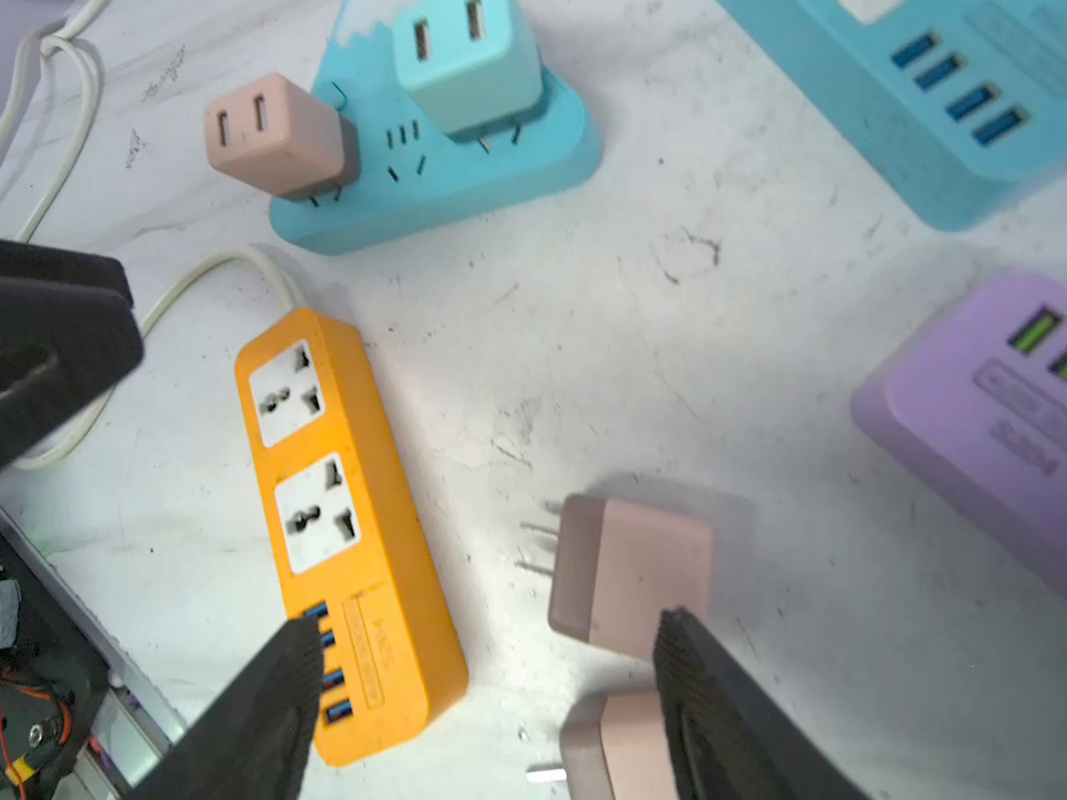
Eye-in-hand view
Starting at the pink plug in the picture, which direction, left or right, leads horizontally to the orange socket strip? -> left
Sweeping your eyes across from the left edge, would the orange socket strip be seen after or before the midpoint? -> before
